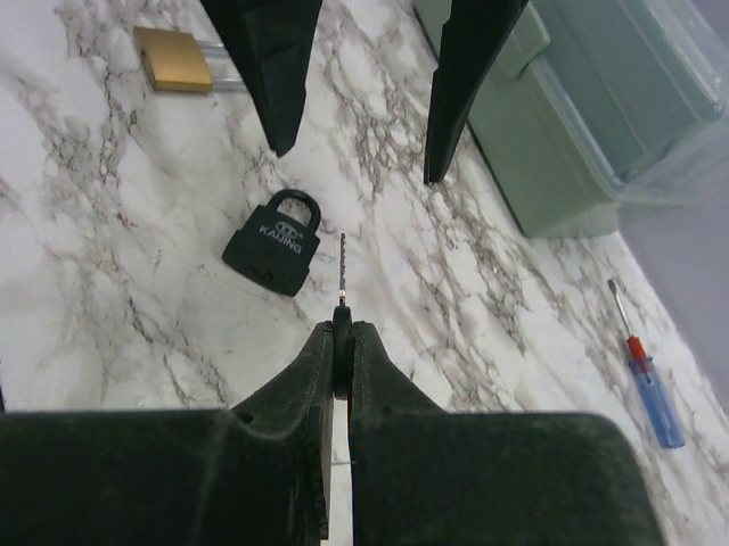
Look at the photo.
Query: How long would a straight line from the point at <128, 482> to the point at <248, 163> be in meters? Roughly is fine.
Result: 0.35 m
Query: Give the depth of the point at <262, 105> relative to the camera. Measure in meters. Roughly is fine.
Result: 0.20 m
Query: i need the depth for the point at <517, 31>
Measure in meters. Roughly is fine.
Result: 0.46 m
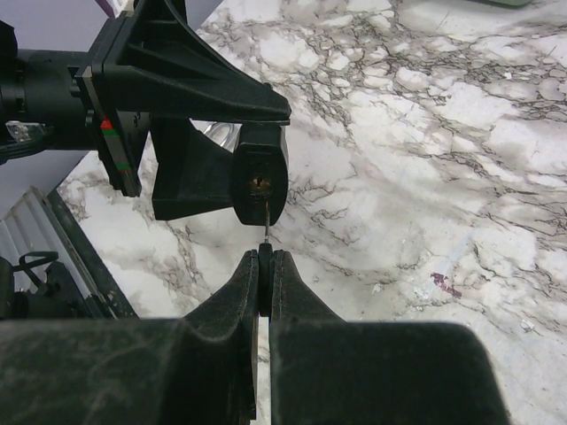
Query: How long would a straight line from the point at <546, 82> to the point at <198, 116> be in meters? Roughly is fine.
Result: 0.30 m
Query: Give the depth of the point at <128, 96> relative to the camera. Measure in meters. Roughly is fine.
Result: 0.15 m
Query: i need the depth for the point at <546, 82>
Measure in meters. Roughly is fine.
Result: 0.29 m
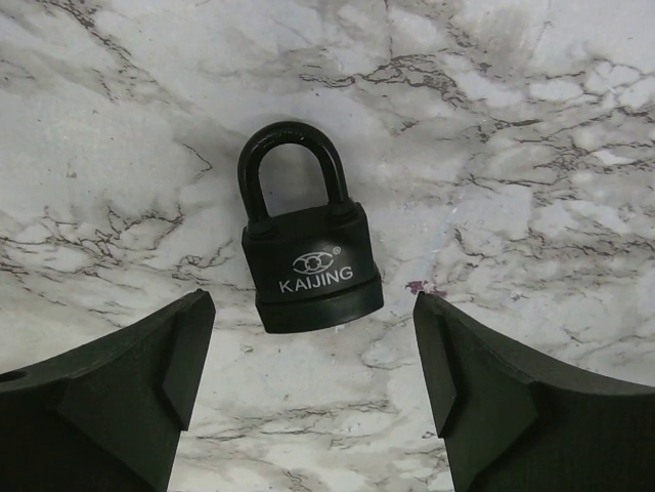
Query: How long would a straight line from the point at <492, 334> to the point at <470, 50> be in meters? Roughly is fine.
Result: 0.11 m
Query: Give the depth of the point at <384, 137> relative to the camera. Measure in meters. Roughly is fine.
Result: 0.17 m
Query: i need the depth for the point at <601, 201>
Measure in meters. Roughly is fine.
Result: 0.20 m
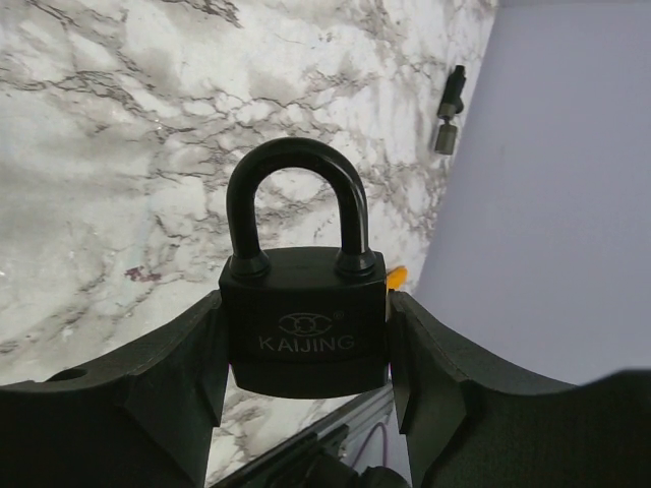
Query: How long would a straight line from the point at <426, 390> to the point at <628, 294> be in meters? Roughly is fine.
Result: 0.69 m
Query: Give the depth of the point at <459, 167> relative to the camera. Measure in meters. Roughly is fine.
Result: 0.75 m
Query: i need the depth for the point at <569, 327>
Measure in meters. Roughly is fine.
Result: 0.65 m
